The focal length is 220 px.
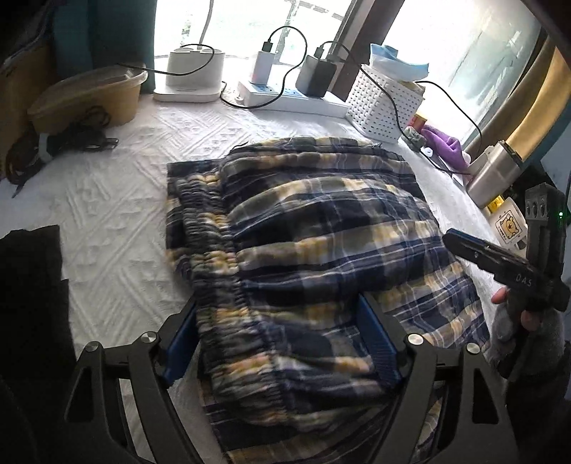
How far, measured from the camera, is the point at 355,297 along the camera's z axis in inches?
4.19

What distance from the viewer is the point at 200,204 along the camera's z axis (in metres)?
0.12

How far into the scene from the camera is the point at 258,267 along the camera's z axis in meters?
0.10

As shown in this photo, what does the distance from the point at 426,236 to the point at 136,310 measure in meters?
0.20

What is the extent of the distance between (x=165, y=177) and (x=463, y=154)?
59.8 centimetres

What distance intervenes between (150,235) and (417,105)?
1.378 ft

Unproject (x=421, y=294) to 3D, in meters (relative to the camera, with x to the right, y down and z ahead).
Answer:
(0.092, 0.039, 0.122)

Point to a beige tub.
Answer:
(85, 96)

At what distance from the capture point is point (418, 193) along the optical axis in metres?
0.20

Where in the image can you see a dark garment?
(32, 303)

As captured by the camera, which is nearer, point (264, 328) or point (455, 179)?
point (264, 328)

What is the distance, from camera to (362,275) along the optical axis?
107 mm

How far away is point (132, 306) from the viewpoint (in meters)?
0.10

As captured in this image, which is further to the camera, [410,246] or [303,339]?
[410,246]

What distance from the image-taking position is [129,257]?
0.11 m

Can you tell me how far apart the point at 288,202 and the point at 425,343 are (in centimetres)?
9.4

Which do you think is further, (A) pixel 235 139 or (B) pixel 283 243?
(A) pixel 235 139

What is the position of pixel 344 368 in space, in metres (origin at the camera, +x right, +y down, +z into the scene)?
(0.027, 0.058, 0.082)

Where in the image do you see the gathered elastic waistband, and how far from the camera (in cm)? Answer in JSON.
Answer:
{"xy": [221, 285], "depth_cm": 9.7}

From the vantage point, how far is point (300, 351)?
0.09 metres

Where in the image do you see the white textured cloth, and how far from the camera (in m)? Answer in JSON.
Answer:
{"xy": [118, 228], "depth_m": 0.121}
